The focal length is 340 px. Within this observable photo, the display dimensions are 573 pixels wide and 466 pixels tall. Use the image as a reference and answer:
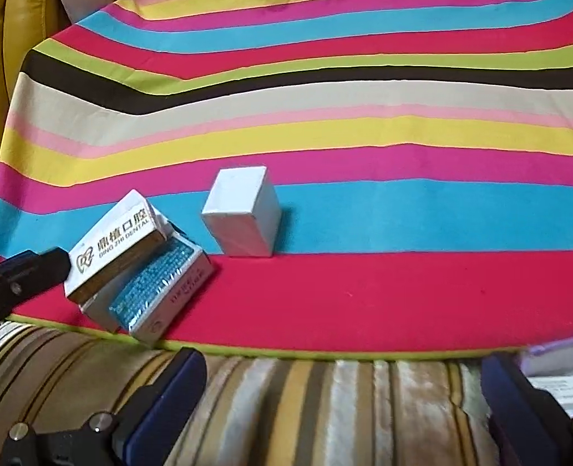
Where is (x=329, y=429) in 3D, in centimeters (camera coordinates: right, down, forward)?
(1.7, 8.8, 13.5)

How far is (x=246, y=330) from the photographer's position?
20.7 centimetres

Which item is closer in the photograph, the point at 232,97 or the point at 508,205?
the point at 508,205

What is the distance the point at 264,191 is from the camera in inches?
8.85

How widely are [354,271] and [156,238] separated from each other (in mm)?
131

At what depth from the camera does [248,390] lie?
0.160 m

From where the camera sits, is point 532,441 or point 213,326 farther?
point 213,326

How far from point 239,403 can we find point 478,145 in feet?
0.911

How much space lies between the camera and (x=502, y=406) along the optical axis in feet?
0.253

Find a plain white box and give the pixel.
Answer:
(242, 211)

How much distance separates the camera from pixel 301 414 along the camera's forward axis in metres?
0.144

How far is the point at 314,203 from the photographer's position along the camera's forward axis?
0.259 metres

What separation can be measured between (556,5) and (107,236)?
0.665m

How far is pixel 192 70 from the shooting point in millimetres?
503

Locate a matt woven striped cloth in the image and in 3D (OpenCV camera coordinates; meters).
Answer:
(366, 139), at (0.071, -0.085, 0.295)

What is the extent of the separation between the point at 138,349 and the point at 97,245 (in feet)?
0.245

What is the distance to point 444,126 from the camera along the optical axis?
28.8cm

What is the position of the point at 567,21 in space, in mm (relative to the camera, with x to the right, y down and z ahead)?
(401, -339, 309)

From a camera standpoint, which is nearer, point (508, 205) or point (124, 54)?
point (508, 205)
